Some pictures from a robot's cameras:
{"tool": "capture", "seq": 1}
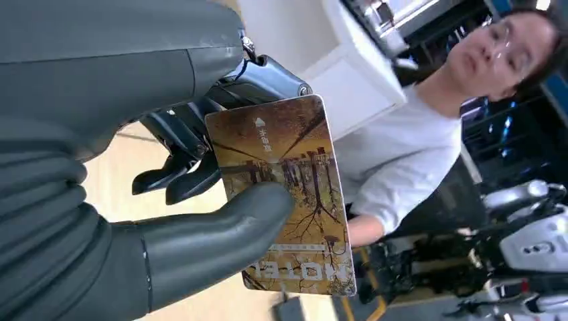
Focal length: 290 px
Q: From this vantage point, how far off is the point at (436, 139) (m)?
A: ~0.64 metres.
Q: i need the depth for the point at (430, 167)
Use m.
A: ~0.63 metres.
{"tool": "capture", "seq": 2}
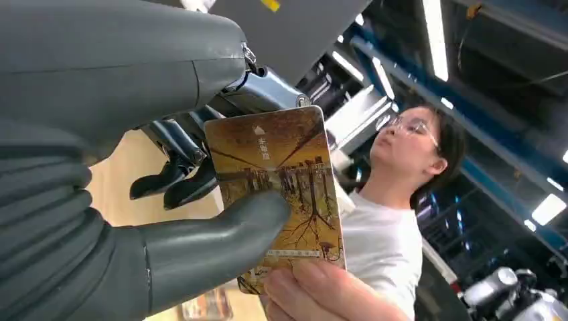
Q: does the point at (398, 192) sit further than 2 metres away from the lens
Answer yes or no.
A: No.
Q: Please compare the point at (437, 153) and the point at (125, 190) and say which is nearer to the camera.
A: The point at (125, 190).
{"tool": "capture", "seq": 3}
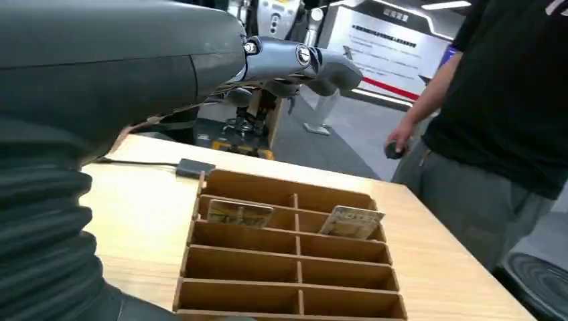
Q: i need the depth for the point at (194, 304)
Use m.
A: ~0.23 metres.
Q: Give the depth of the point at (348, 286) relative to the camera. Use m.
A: ~0.29 metres.
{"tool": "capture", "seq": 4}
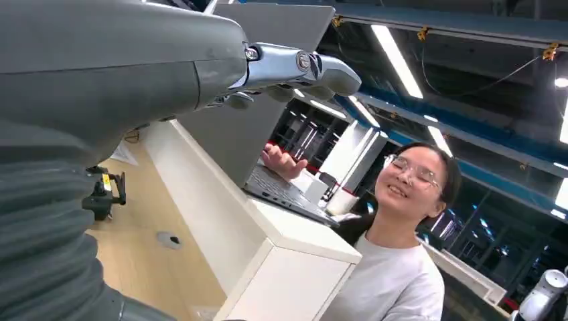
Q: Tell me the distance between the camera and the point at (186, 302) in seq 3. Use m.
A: ~0.23 metres.
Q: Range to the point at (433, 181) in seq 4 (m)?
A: ~0.66 metres.
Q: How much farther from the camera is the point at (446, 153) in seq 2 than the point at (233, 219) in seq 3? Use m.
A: 0.41 metres.
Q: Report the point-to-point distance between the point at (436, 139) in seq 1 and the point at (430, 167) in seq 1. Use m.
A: ~0.07 metres.
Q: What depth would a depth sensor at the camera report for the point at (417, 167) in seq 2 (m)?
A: ~0.68 metres.
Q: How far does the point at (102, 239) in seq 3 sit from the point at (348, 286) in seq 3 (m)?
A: ~0.30 metres.
